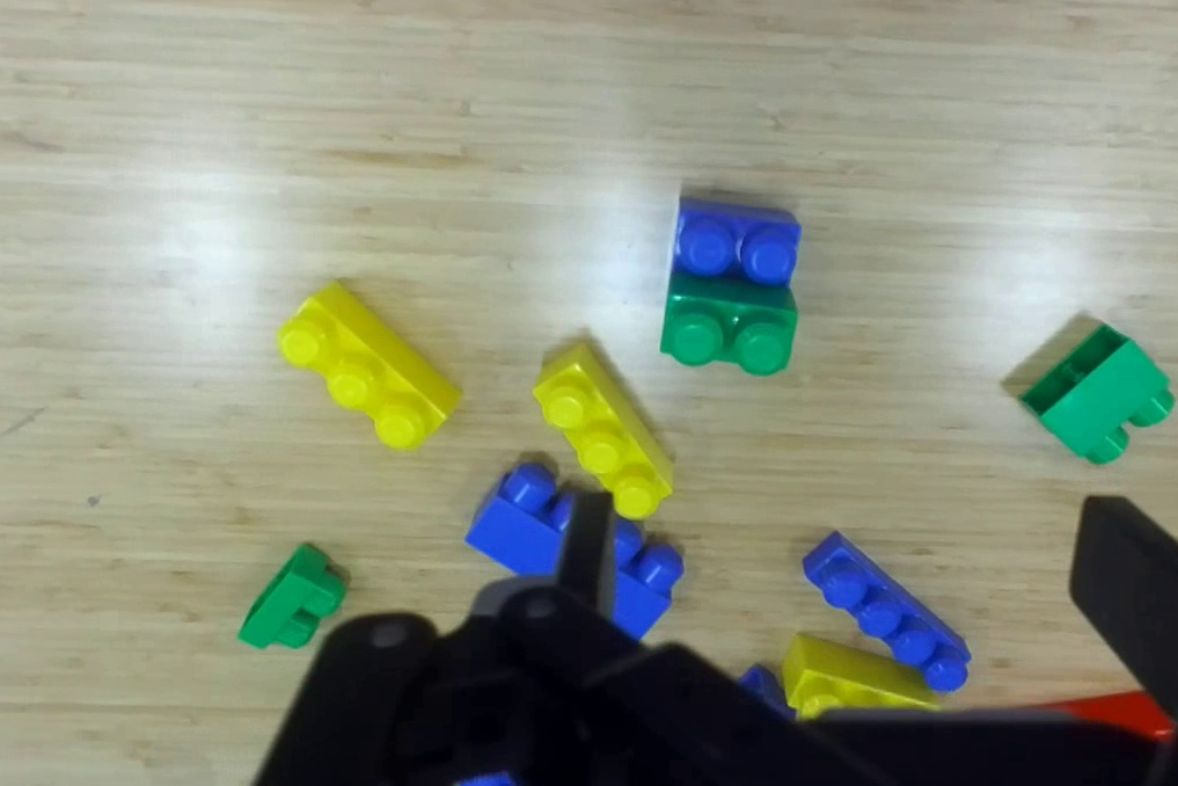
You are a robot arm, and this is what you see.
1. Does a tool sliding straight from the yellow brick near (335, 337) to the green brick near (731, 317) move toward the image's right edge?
Yes
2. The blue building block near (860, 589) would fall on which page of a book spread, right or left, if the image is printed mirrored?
Left
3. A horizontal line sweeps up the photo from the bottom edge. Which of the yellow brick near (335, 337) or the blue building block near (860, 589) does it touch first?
The blue building block
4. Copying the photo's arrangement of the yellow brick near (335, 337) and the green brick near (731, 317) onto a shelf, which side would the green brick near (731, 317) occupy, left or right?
Right
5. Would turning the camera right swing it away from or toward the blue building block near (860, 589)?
Toward
